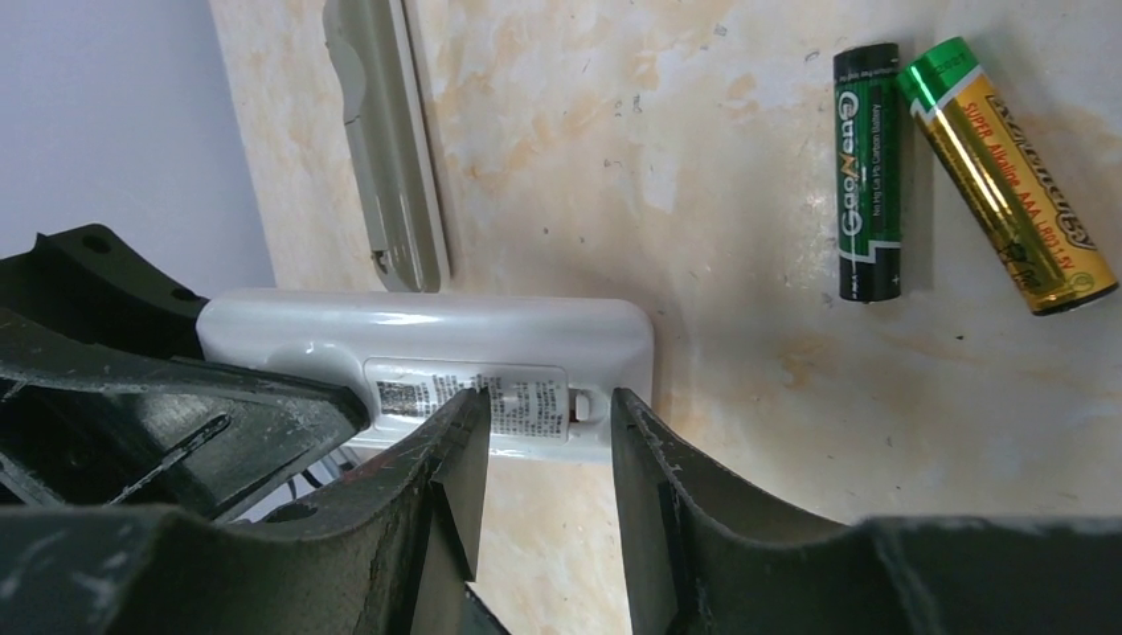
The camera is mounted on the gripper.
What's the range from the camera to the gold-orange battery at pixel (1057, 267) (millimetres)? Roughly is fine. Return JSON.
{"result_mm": 79}
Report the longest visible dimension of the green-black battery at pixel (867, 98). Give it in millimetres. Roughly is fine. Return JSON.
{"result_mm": 42}
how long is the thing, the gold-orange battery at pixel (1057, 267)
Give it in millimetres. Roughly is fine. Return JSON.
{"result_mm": 42}
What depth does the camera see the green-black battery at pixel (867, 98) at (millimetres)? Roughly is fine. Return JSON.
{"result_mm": 92}
